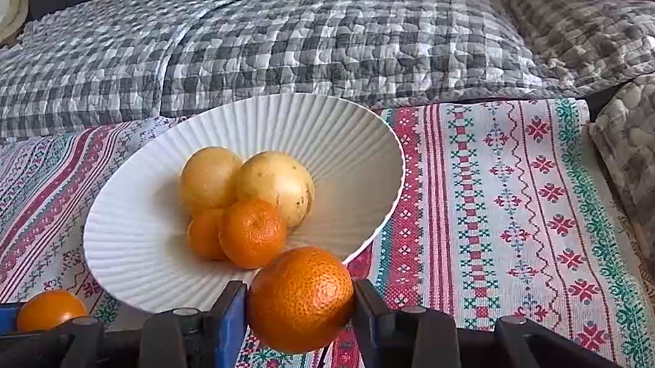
How wide is the mandarin near (300, 301) where the fingers would close on it? Roughly is fine. Tell me briefly.
Answer:
Just about 3 centimetres.
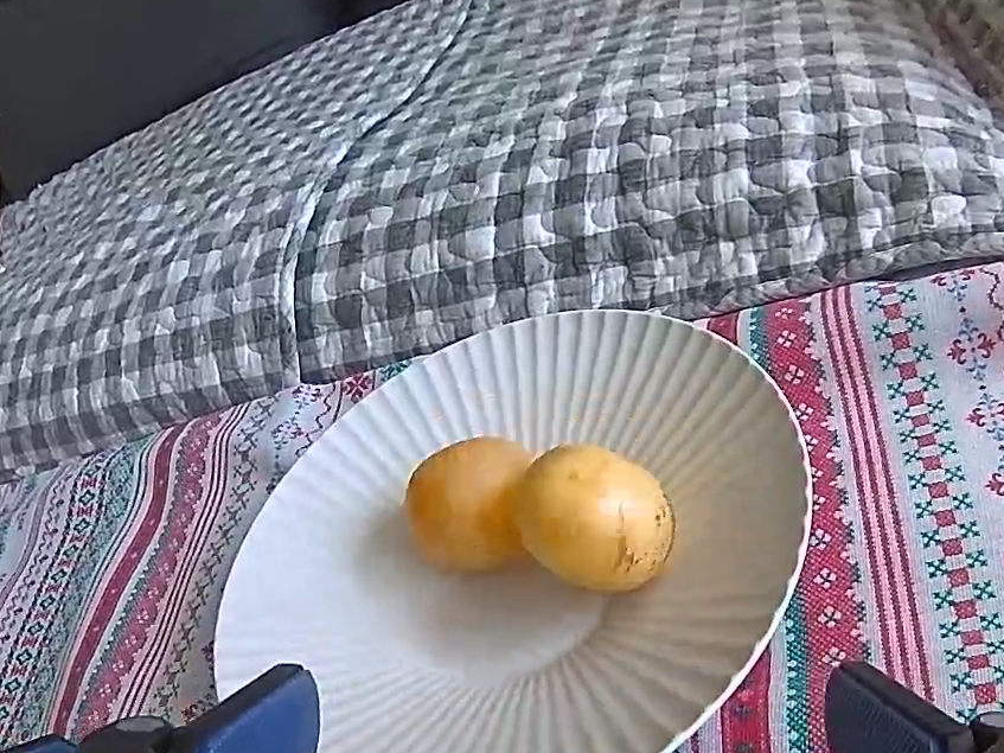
How wide is the blemished yellow fruit near (594, 516) where the fingers would close on it? Roughly is fine. Tell me briefly.
Answer:
Just about 5 centimetres.
